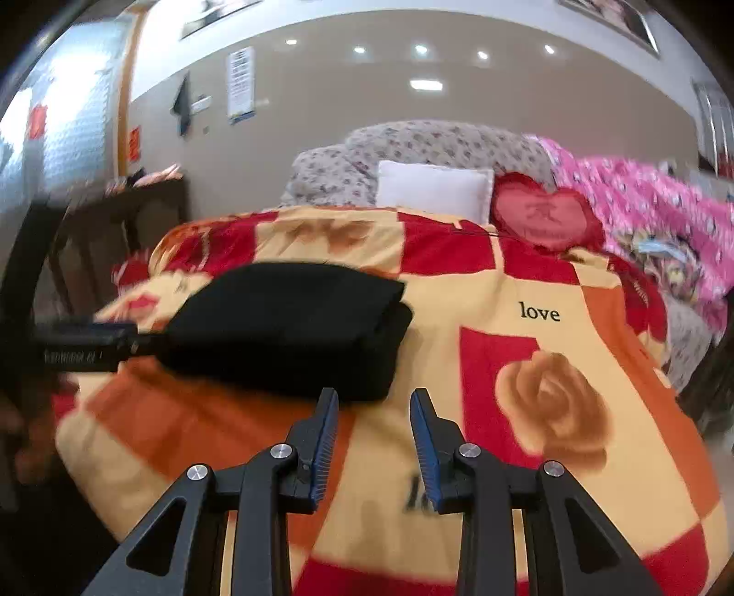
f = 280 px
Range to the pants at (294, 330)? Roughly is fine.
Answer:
It's roughly 18 cm from the lens.
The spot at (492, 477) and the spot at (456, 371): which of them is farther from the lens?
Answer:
The spot at (456, 371).
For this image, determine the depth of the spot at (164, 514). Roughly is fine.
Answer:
4 cm, roughly.
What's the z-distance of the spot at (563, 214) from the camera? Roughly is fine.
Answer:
Looks like 71 cm.
